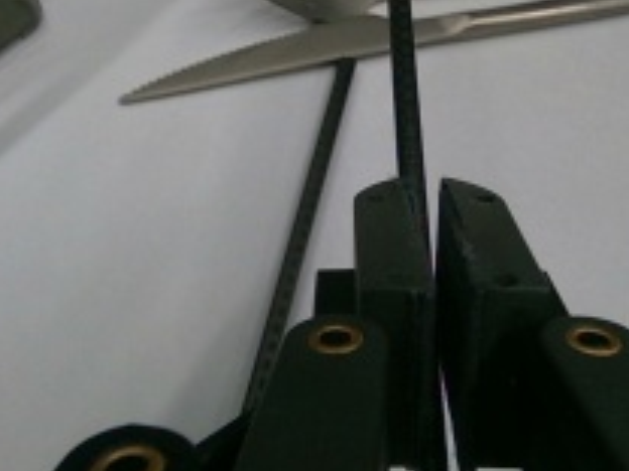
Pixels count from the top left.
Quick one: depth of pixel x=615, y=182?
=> Somewhere near 0.209 m.
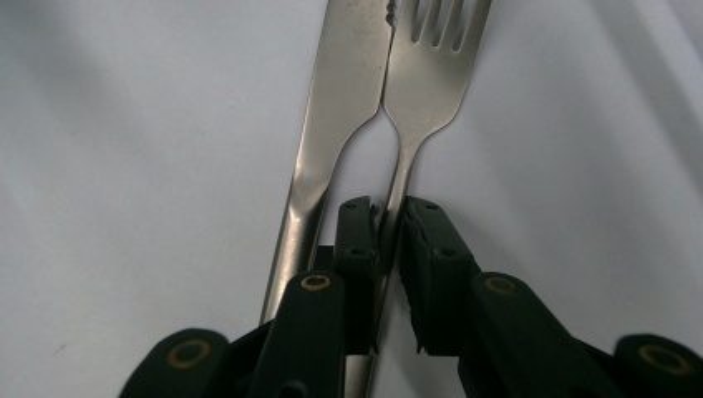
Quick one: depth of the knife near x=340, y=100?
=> Somewhere near 0.103 m.
